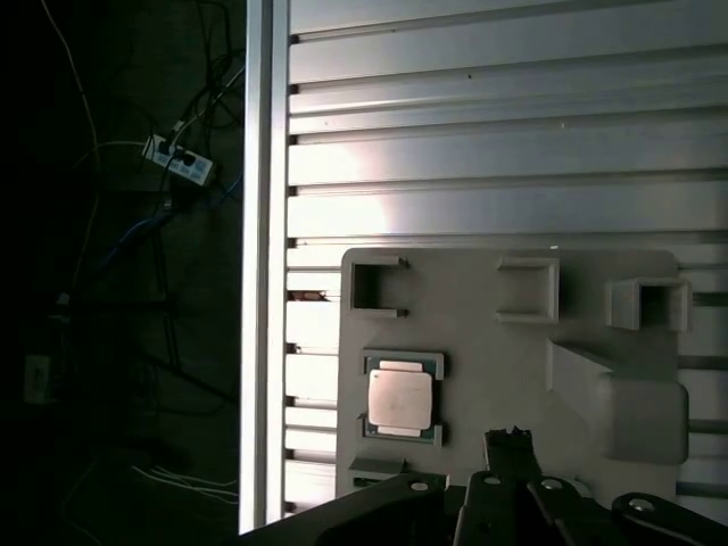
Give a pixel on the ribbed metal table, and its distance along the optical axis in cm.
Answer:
(490,171), 30.2 cm

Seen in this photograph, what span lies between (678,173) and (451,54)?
0.541 feet

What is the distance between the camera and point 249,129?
34.5 cm

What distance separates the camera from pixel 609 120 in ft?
0.931

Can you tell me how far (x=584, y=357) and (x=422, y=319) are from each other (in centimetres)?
12.1

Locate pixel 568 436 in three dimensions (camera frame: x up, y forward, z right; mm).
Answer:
(-97, 280, 129)

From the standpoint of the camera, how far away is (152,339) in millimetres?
1216

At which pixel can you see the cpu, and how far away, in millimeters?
(400,400), 295 millimeters

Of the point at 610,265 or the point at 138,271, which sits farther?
the point at 138,271

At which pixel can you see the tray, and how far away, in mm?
(478, 353), 295 mm

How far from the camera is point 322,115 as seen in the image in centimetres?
33.5

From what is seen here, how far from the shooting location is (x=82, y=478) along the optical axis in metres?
1.267

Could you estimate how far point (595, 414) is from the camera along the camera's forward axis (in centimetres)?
16.7

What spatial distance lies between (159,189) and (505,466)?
1.278 meters

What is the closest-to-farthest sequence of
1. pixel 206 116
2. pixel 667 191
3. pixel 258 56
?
1. pixel 667 191
2. pixel 258 56
3. pixel 206 116

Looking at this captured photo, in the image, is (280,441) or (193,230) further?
(193,230)

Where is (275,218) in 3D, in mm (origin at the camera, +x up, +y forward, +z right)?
(47, 339, -65)

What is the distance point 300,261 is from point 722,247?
0.881ft

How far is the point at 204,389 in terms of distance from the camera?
3.844 feet

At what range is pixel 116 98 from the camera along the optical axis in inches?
49.67
